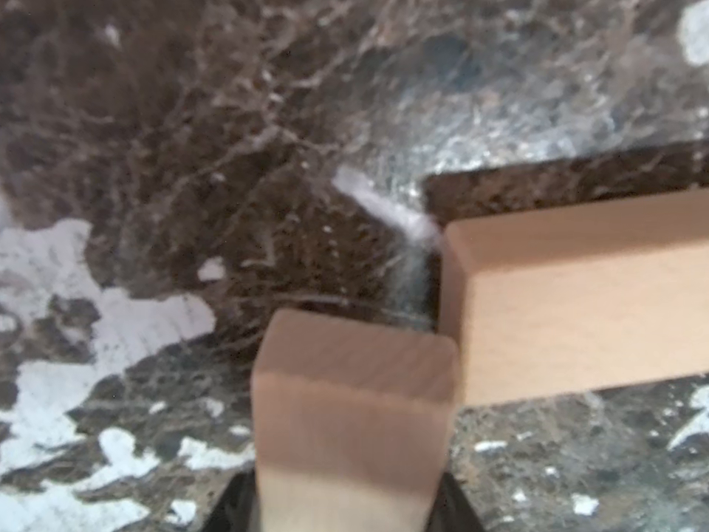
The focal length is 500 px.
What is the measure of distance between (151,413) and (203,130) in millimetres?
58

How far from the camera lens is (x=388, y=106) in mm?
70

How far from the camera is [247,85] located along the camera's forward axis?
0.216 feet

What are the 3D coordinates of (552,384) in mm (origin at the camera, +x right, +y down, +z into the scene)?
(34, 19, 88)

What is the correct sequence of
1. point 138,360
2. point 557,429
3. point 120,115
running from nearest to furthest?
point 120,115 < point 138,360 < point 557,429

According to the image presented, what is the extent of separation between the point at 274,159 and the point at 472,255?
0.105 ft

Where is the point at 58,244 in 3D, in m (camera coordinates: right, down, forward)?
(-0.046, -0.003, 0.077)

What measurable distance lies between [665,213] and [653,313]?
0.050ft

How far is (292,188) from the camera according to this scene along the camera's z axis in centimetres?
7.6

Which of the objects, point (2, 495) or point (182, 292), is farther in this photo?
point (2, 495)

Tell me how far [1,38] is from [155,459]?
0.082 meters

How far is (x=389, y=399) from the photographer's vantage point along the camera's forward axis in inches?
3.00

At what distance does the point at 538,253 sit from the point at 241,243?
0.046 metres

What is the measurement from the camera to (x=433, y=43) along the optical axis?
66mm

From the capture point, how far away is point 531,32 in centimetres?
6.6

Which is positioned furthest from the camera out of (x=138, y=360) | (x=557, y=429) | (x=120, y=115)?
(x=557, y=429)

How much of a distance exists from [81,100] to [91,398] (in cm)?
5.6

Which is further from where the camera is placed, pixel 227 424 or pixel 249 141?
pixel 227 424

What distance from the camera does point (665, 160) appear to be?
0.082m

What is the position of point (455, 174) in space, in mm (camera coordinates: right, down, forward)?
(16, -14, 78)

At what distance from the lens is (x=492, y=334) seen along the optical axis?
8.0cm

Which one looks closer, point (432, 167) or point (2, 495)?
point (432, 167)

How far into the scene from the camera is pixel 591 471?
0.440 ft
